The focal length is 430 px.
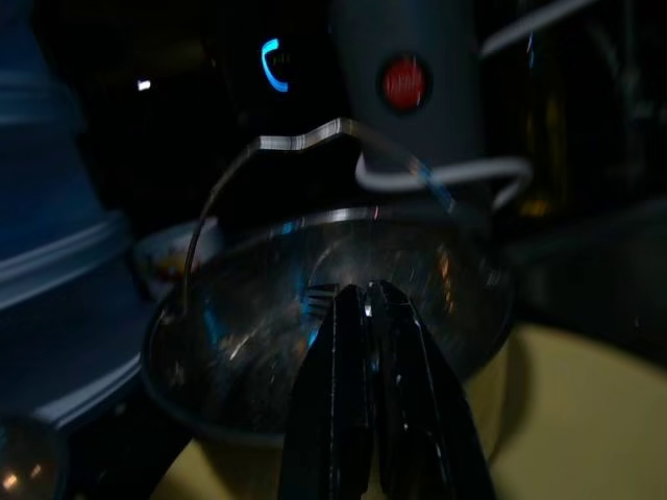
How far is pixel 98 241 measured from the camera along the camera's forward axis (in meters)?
0.296

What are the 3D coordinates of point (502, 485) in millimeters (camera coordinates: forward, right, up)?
(153, 61, -87)

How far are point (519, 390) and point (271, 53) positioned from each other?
15.97 inches

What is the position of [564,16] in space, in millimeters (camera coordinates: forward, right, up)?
(365, 197, 198)

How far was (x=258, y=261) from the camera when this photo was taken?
0.758ft

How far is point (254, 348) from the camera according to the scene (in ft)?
0.683

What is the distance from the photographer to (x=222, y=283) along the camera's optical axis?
0.724 ft

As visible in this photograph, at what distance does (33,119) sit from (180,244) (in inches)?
5.84

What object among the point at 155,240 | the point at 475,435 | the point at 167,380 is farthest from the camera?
the point at 155,240

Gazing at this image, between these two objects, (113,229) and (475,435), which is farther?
(113,229)

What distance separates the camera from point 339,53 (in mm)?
379

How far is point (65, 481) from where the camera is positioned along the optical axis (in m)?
0.125

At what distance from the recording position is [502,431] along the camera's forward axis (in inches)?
6.86

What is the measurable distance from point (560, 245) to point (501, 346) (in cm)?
33.0

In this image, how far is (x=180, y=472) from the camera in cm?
19.0

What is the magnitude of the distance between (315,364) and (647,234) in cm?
45.5

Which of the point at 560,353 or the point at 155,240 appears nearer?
the point at 560,353

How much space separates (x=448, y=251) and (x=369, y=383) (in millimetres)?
129

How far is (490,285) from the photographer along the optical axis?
0.520ft

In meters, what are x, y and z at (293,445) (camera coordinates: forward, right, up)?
(0.063, -0.006, -0.030)

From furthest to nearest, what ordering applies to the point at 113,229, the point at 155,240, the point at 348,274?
the point at 155,240 > the point at 113,229 > the point at 348,274

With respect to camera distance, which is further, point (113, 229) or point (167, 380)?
point (113, 229)
